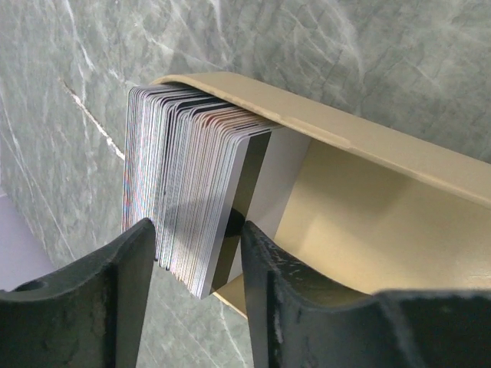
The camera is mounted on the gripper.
Give the lateral move that would center the gripper on the beige card holder located at (409, 218). Roughly is fine. Spell it out. Nine centimetres right
